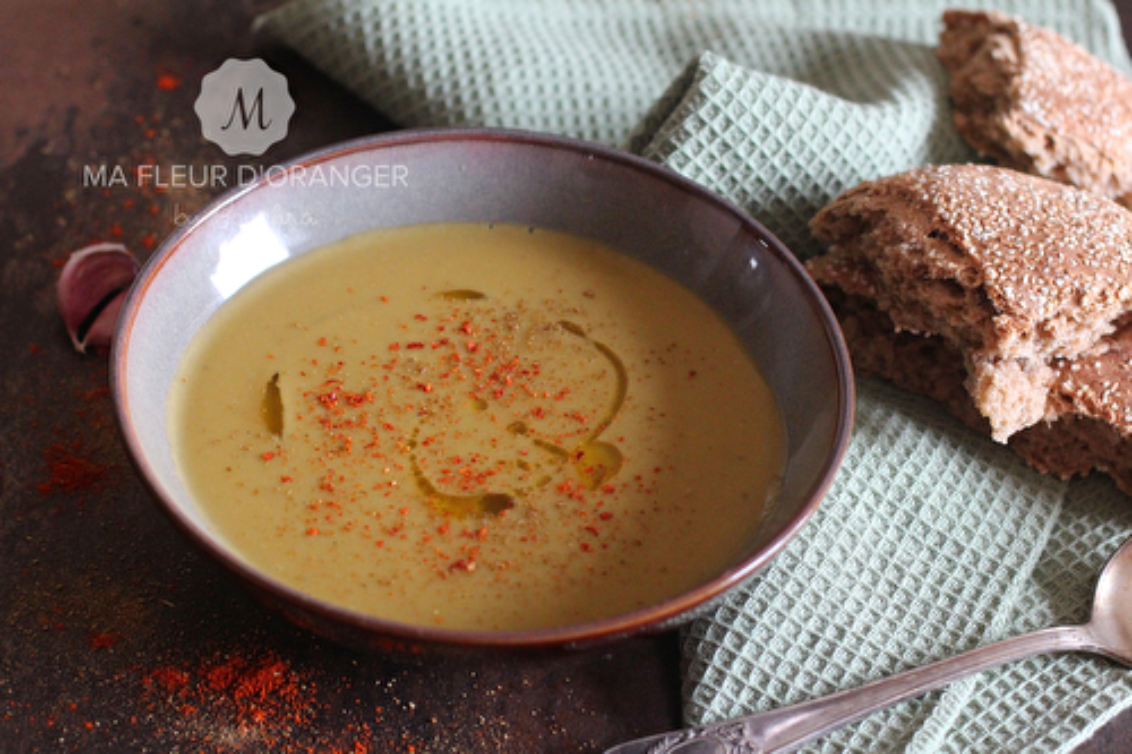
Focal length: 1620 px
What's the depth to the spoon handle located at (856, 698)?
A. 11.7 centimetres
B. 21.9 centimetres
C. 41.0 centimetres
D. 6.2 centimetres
C
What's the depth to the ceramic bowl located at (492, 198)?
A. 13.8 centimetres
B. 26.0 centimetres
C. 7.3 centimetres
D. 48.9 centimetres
D
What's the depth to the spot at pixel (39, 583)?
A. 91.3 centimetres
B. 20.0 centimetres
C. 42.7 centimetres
C
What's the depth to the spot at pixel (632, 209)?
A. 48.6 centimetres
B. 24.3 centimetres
A
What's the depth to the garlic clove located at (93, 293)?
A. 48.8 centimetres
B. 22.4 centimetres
A
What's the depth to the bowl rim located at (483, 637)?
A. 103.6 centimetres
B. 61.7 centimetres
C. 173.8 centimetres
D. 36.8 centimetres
D
